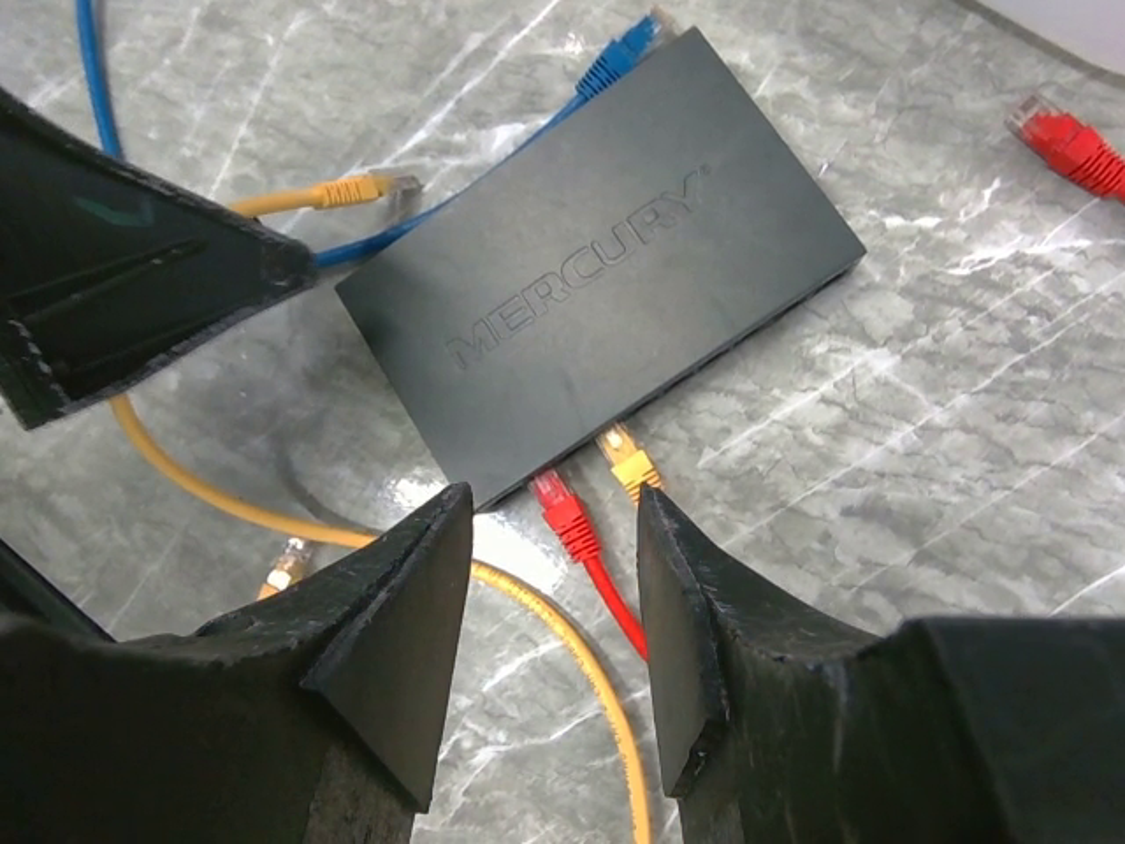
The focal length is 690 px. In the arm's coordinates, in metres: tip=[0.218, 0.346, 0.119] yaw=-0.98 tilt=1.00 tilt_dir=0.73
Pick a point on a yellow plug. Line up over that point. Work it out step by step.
Yellow plug: pixel (630, 465)
Spot straight below the gripper: (623, 499)
Gap right in the image ~ 0.005 m
Gap up in the image ~ 0.011 m
Image right, in the arm's axes = (cos(yaw), sin(yaw)) = (cos(-0.98), sin(-0.98)) = (0.557, -0.830)
Image up, in the arm's axes = (-sin(yaw), cos(yaw)) = (0.830, 0.557)
Move = gap right * image right + gap up * image up = 0.005 * (0.557, -0.830) + 0.011 * (0.830, 0.557) = (0.012, 0.002) m
Goal = tip + move = (0.218, 0.346) + (0.012, 0.002) = (0.230, 0.348) m
Length of the move = sqrt(0.012**2 + 0.002**2) = 0.012 m
Lined up already (within 0.02 m)? 0.012 < 0.02, so yes
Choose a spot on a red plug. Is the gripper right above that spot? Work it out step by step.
Red plug: pixel (1073, 148)
Spot straight below the gripper: (623, 499)
Gap right in the image ~ 0.152 m
Gap up in the image ~ 0.115 m
Image right, in the arm's axes = (cos(yaw), sin(yaw)) = (cos(-0.98), sin(-0.98)) = (0.557, -0.830)
Image up, in the arm's axes = (-sin(yaw), cos(yaw)) = (0.830, 0.557)
Move = gap right * image right + gap up * image up = 0.152 * (0.557, -0.830) + 0.115 * (0.830, 0.557) = (0.180, -0.062) m
Goal = tip + move = (0.218, 0.346) + (0.180, -0.062) = (0.398, 0.284) m
Length of the move = sqrt(0.180**2 + (-0.062)**2) = 0.190 m
Lined up (within 0.02 m)? 0.190 >= 0.02, so no
